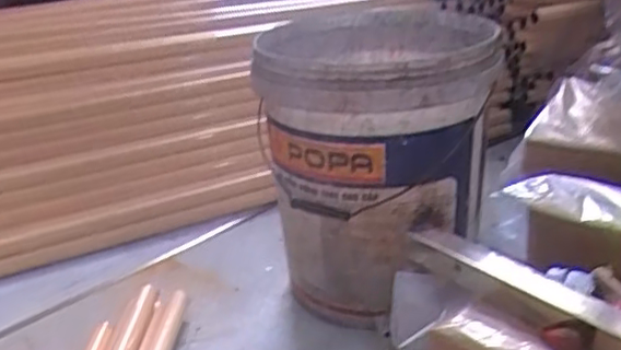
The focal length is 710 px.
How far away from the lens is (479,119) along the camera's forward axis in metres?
0.801

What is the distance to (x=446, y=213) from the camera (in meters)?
0.869

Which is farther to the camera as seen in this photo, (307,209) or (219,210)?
(219,210)

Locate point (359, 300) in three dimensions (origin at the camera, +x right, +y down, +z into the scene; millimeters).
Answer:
(59, 153, 868)

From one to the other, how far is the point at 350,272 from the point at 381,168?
5.61 inches

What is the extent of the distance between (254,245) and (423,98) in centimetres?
46.8

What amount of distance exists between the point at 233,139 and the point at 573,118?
1.876ft

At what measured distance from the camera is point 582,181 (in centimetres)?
84.5

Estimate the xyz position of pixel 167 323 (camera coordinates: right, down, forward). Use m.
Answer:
(-0.178, 0.185, 0.883)

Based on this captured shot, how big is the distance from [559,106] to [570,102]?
30 millimetres

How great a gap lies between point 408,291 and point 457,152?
8.82 inches

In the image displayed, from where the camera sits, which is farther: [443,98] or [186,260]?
[186,260]

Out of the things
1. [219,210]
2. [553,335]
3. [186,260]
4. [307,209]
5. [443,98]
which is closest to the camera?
[553,335]

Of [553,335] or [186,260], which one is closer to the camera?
[553,335]

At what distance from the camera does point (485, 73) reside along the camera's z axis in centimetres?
78.8

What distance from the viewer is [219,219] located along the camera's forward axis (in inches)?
46.91

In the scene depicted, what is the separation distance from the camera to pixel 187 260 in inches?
43.75

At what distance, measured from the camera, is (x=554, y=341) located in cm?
57.1

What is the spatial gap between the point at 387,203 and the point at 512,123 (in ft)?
2.705

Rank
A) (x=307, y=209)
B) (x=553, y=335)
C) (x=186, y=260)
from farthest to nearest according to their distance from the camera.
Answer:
(x=186, y=260), (x=307, y=209), (x=553, y=335)

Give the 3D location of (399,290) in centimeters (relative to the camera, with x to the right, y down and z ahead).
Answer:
(8.4, 10.8, 66.8)

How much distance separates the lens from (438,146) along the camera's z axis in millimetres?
831

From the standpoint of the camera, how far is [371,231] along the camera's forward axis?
813 millimetres
